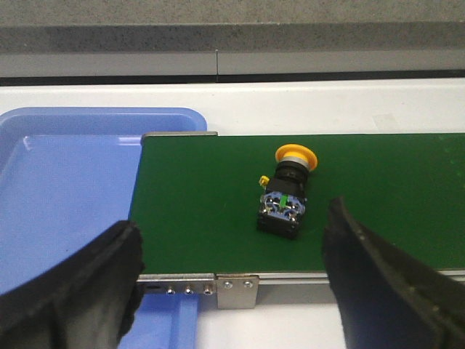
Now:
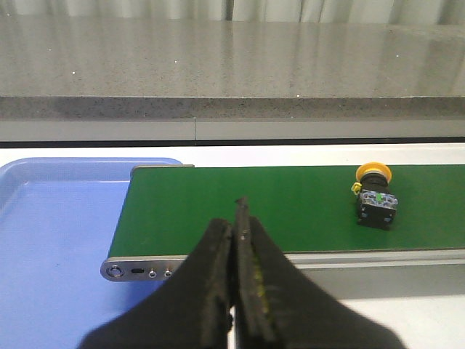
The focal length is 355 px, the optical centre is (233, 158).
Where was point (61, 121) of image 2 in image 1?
[55, 54]
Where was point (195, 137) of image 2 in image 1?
[217, 72]
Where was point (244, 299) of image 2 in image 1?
on the gripper
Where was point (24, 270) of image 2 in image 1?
[31, 258]
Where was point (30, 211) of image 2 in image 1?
[33, 178]
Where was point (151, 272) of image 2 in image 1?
[169, 290]
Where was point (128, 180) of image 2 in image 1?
[140, 134]
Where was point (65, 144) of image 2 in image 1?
[65, 80]
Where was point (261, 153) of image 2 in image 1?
[297, 94]
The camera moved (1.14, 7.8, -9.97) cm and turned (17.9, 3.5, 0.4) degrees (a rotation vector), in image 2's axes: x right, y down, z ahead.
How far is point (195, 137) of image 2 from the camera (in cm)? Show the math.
Same point in image 1: (217, 72)
Lens distortion: small
Without the rotation = (217, 72) rotated by (-17.9, -3.5, -0.4) degrees = (195, 185)
Shift in y = 185 - 137 = 48 px
Pixels from centre = 185 - 158 = 27 px
Depth = (focal length * move down - pixels from centre * move ahead) / shift = (355 * 7.8 - 27 * (-9.97)) / 48 = (2769 - (-269.19)) / 48 = 3038.19 / 48 = 63.3 cm
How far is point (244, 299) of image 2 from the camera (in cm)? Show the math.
Same point in image 1: it moves with the camera, so can't triangulate
Depth ~ 7.7 cm
